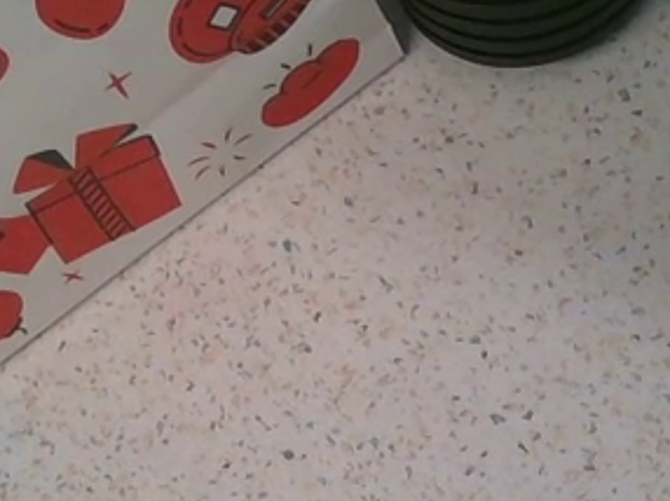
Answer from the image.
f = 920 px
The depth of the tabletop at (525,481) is 28 centimetres.
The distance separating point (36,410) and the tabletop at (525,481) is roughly 18 centimetres.
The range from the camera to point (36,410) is 34 centimetres.
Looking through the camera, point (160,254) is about 35 centimetres away.
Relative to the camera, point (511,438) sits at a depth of 28 centimetres.
